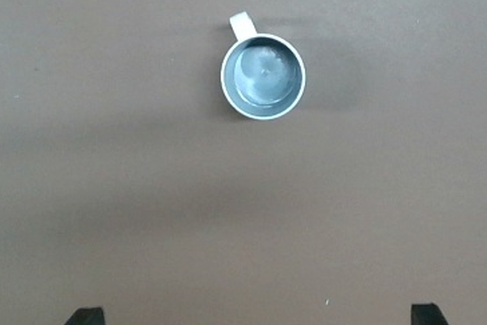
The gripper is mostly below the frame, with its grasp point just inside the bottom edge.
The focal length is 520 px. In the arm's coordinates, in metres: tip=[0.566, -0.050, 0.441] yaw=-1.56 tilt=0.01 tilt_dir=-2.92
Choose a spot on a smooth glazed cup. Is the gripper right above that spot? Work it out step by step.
Smooth glazed cup: pixel (262, 75)
Spot straight below the gripper: (281, 128)
Gap right in the image ≈ -0.019 m
Gap up in the image ≈ 0.061 m
Image right, in the arm's axes = (cos(yaw), sin(yaw)) = (cos(-1.56), sin(-1.56)) = (0.011, -1.000)
Image up, in the arm's axes = (-sin(yaw), cos(yaw)) = (1.000, 0.011)
Move = gap right × image right + gap up × image up = -0.019 × (0.011, -1.000) + 0.061 × (1.000, 0.011) = (0.061, 0.020) m
Goal = tip + move = (0.566, -0.050) + (0.061, 0.020) = (0.627, -0.030) m
Distance to move = √(0.061² + 0.020²) = 0.064 m
Lined up (within 0.02 m)? 0.064 ≥ 0.02, so no
